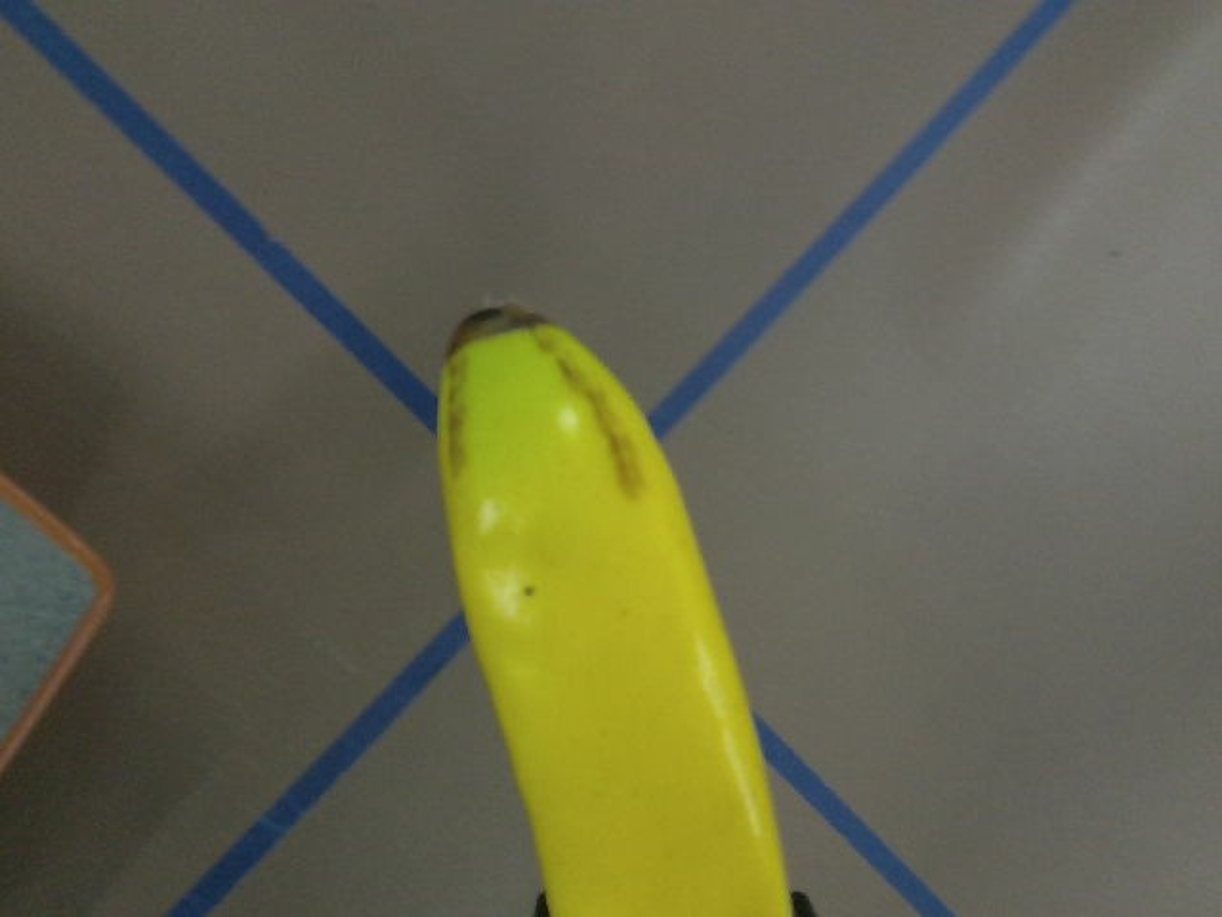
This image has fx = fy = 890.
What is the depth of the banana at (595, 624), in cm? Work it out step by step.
Physical size ~ 4.0 cm
Endpoints: (478, 658), (711, 591)
Size in pixels = sqrt((711 - 478)**2 + (658 - 591)**2) = 242 px
Distance = focal length * physical size / size in pixels = 890 * 4.0 / 242 = 14.7 cm
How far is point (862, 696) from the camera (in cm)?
35.4
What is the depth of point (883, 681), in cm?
35.6
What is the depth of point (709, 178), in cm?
32.5
